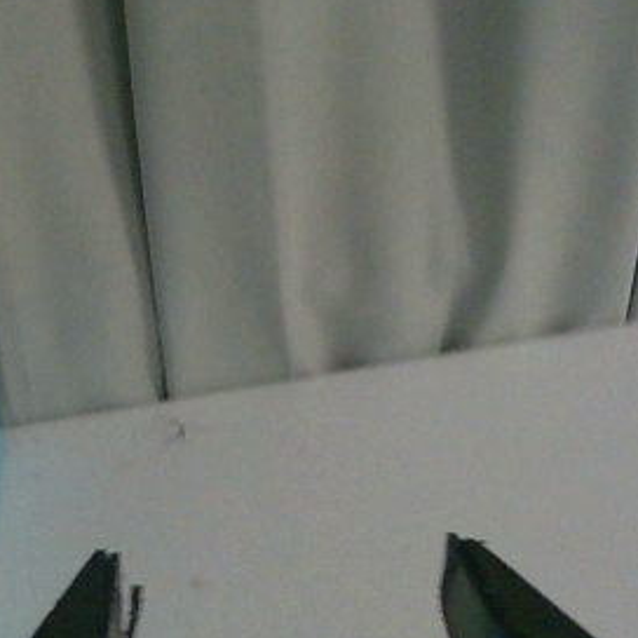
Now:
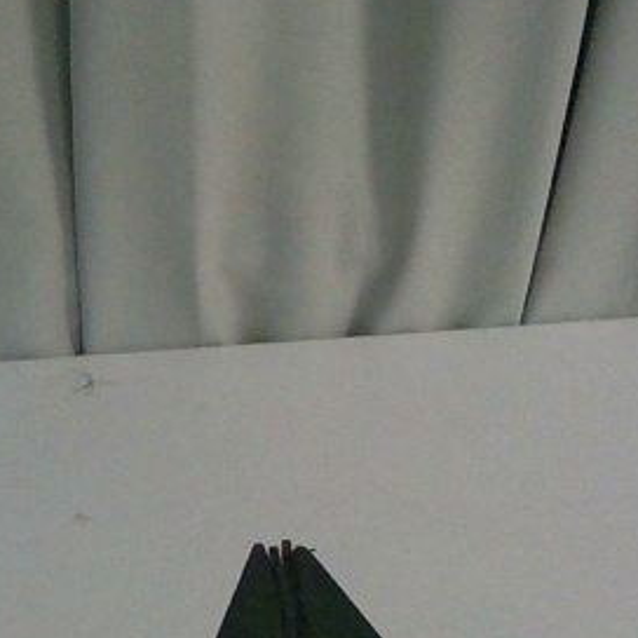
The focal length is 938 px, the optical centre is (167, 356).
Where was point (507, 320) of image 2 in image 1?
[613, 319]
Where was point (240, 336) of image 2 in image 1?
[330, 365]
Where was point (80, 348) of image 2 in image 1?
[165, 393]
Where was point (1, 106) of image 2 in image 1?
[65, 155]
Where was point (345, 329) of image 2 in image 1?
[441, 345]
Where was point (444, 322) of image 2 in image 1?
[545, 328]
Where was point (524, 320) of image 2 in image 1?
[631, 317]
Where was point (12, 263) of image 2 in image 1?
[89, 315]
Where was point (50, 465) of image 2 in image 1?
[154, 526]
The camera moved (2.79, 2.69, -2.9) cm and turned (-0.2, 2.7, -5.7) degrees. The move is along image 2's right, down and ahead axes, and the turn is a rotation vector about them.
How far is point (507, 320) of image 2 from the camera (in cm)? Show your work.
Same point in image 1: (613, 319)
Lens distortion: small
Corrected for the turn = (613, 319) rotated by (0.2, -2.7, 5.7) degrees = (562, 358)
Shift in x = 562 − 507 = 55 px
Pixels from centre = 562 − 167 = 395 px
Depth = (focal length × move right − pixels from centre × move ahead) ÷ shift = (938 × 2.79 − 395 × (-2.9)) ÷ 55 = (2617.02 − (-1145.5)) ÷ 55 = 3762.52 ÷ 55 = 68.4 cm
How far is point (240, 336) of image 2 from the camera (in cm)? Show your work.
Same point in image 1: (330, 365)
Lens distortion: small
Corrected for the turn = (330, 365) rotated by (0.2, -2.7, 5.7) degrees = (283, 376)
Shift in x = 283 − 240 = 43 px
Pixels from centre = 283 − 167 = 116 px
Depth = (focal length × move right − pixels from centre × move ahead) ÷ shift = (938 × 2.79 − 116 × (-2.9)) ÷ 43 = (2617.02 − (-336.4)) ÷ 43 = 2953.42 ÷ 43 = 68.7 cm
